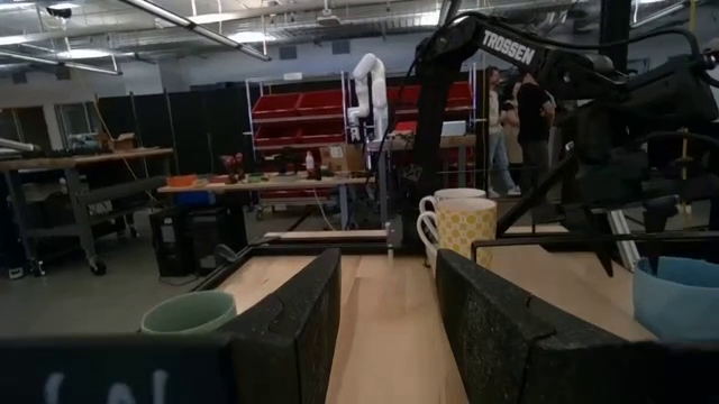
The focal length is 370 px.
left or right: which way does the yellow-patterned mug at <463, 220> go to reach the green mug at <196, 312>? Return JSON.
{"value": "left"}
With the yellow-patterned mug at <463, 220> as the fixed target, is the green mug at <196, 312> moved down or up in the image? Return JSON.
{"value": "up"}
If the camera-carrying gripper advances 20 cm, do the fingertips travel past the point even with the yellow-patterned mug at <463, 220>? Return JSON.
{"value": false}
